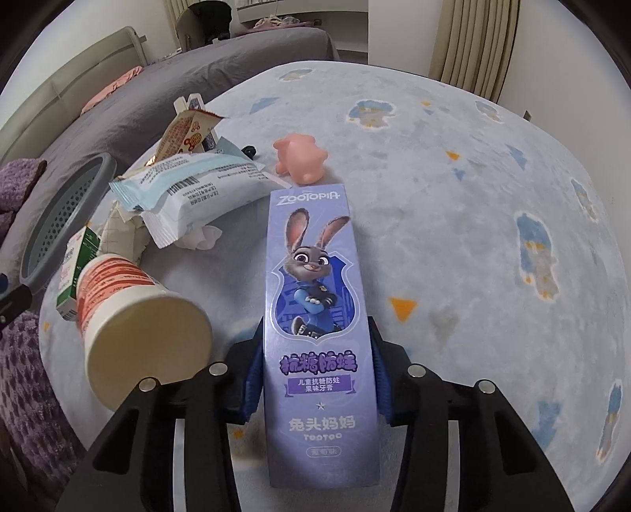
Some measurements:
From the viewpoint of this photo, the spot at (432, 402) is 6.1 cm away.
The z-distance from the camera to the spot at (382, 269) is 14.4 cm.
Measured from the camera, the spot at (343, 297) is 10.2 cm away.
